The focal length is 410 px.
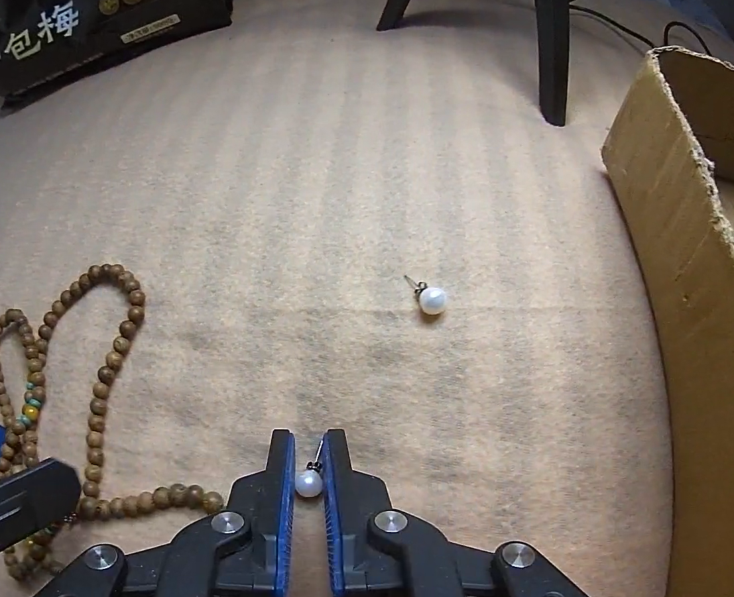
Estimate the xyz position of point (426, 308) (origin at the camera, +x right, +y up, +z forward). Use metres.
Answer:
(0.019, -0.003, 0.131)

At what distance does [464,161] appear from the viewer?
161 millimetres

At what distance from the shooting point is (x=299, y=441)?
12.0cm

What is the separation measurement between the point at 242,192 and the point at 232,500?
12.2cm

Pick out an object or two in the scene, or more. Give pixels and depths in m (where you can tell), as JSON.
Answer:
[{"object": "black printed bag", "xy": [82, 4]}, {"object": "cardboard box", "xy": [686, 292]}, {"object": "pearl stud earring", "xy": [308, 483], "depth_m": 0.112}]

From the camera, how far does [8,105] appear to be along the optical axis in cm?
24.4

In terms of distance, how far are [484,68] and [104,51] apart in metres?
0.264

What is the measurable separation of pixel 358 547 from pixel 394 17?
263mm

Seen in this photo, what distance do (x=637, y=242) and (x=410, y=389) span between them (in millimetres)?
104

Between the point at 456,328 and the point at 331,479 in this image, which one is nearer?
the point at 331,479

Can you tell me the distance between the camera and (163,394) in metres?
0.128

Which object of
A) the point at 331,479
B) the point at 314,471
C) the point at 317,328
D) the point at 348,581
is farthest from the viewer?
the point at 317,328

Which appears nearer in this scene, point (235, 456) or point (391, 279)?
point (235, 456)

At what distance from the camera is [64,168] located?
0.621 ft

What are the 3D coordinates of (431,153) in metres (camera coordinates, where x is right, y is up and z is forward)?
(0.028, 0.060, 0.164)

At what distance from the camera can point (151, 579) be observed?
0.183ft

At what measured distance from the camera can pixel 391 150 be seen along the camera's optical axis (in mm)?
166

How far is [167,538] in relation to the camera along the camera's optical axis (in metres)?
0.106
